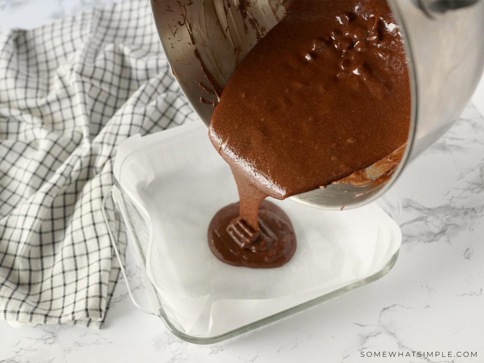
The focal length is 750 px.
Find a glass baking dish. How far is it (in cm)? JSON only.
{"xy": [143, 241], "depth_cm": 66.8}
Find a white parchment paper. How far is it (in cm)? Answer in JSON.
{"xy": [213, 282], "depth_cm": 66.6}
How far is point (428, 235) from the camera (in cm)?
68.7
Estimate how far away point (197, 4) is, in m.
0.600
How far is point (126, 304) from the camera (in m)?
0.650
